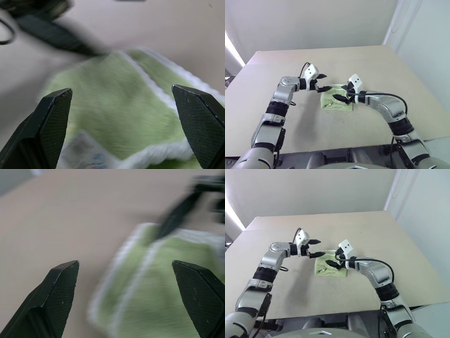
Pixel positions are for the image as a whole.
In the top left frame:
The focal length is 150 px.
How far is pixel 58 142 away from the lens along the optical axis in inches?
2.95

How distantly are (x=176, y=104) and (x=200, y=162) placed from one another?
0.119 ft

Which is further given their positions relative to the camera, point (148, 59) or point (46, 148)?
point (148, 59)

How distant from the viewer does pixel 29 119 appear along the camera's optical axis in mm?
63

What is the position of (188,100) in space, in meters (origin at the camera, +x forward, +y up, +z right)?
(0.086, -0.009, 0.043)

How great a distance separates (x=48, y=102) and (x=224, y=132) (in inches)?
3.00

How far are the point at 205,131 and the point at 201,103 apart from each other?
0.013 m

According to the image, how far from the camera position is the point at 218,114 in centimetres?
6.6

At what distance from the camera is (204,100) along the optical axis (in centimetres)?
7.4

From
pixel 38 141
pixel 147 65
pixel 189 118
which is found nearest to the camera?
pixel 38 141

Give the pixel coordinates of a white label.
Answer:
(86, 159)

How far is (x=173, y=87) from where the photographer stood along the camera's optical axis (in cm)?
10.5

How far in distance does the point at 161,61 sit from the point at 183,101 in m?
0.124

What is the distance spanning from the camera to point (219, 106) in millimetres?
70

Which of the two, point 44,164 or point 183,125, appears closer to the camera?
point 44,164

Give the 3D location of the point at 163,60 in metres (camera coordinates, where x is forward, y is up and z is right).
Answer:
(0.208, 0.033, 0.070)

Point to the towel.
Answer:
(118,105)

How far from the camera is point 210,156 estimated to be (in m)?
0.068

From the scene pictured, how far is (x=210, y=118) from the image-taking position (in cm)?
6.7
